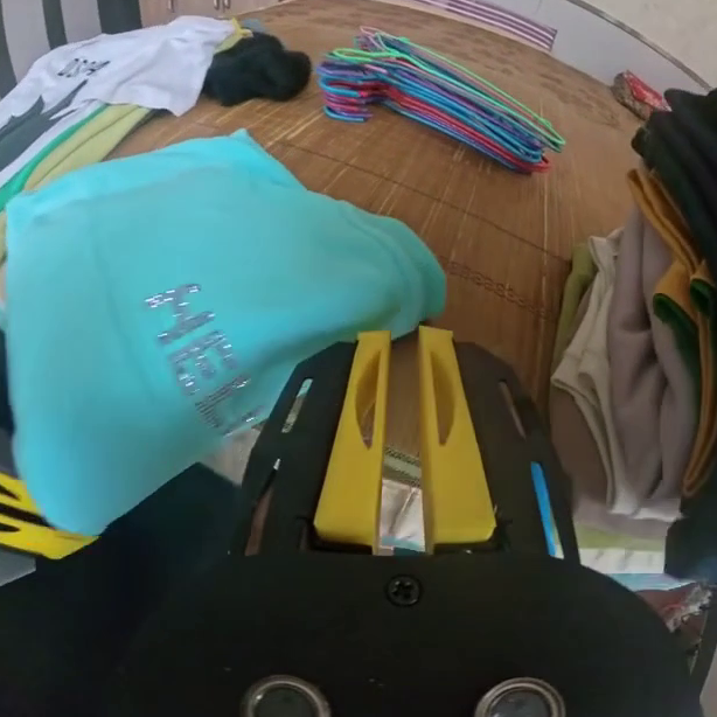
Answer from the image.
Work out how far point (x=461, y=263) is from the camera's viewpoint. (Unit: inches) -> 13.6
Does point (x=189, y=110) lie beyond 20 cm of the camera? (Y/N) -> Y
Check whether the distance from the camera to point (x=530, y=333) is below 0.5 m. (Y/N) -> Y
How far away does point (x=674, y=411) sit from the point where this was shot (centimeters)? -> 13.4
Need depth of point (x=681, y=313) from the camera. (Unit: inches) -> 5.1
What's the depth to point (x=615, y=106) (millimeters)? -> 888
